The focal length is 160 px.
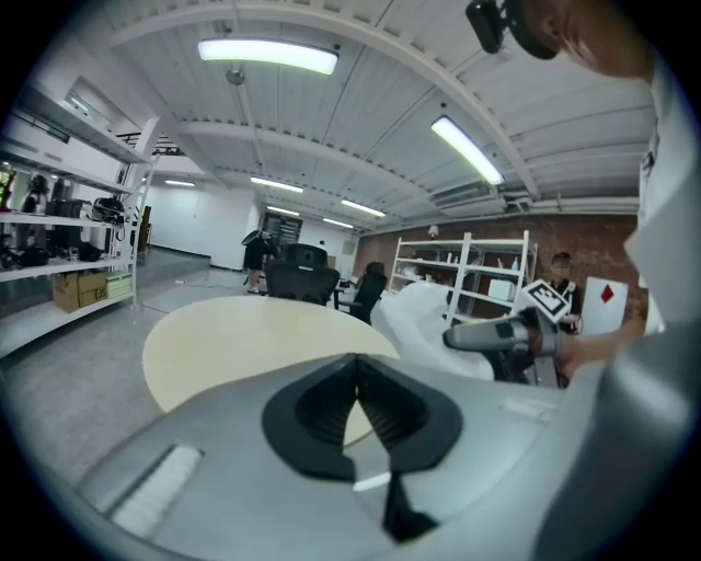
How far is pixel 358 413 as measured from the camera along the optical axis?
0.905 ft

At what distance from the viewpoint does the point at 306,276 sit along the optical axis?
93.6 cm

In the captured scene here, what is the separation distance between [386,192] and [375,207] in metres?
0.891

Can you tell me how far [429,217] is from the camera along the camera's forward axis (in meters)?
3.505

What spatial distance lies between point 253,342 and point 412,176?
114.24 inches

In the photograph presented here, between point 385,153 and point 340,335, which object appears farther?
point 385,153

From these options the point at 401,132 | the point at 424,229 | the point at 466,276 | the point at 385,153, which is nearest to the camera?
the point at 401,132

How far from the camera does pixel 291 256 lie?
3.047 ft

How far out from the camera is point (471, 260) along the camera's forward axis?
2.408m

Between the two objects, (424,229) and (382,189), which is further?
(424,229)

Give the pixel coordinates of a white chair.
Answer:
[422, 328]

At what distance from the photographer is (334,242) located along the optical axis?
4.678 metres

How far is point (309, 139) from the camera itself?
1.856 metres

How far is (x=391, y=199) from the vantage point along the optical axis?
3.421 meters

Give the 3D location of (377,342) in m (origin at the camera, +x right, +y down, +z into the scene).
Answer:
(0.104, 0.278, 0.639)

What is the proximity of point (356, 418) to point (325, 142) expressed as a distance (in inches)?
105.70

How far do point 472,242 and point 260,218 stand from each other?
4822 millimetres

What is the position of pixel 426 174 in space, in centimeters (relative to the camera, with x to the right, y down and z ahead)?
(114.7, -152.5, 219.0)
